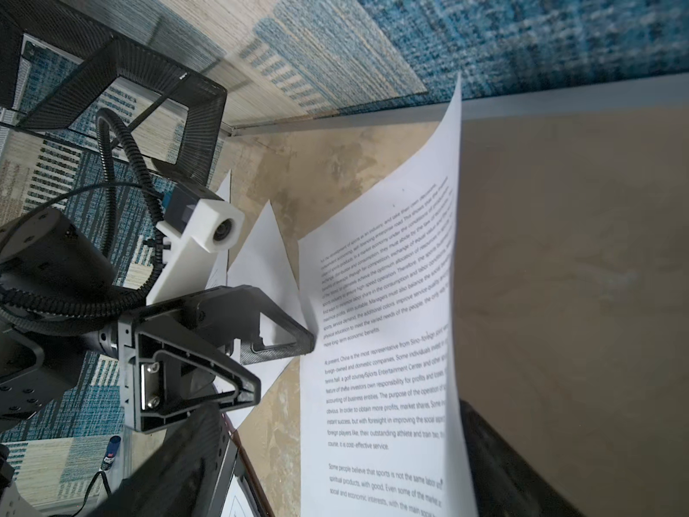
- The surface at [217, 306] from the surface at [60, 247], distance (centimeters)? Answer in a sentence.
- The straight-line distance between the surface at [217, 306] and the surface at [60, 247] is 11.8 centimeters.
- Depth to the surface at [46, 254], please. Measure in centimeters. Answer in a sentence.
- The distance from the camera to the surface at [46, 254] is 19.8 centimeters.
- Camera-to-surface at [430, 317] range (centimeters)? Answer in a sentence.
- From where the picture was taken, the surface at [430, 317] is about 17.5 centimeters away.
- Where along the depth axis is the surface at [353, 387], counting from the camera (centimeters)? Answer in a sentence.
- The range from the camera to the surface at [353, 387] is 20.6 centimeters.
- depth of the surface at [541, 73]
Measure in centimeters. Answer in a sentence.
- The photo places the surface at [541, 73] at a depth of 17.2 centimeters.
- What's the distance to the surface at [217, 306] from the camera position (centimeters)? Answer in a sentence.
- The z-distance from the camera to the surface at [217, 306] is 24.5 centimeters.
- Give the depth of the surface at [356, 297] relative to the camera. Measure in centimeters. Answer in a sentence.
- The surface at [356, 297] lies at roughly 22.5 centimeters from the camera.
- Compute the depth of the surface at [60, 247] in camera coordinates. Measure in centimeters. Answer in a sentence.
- The range from the camera to the surface at [60, 247] is 20.5 centimeters.
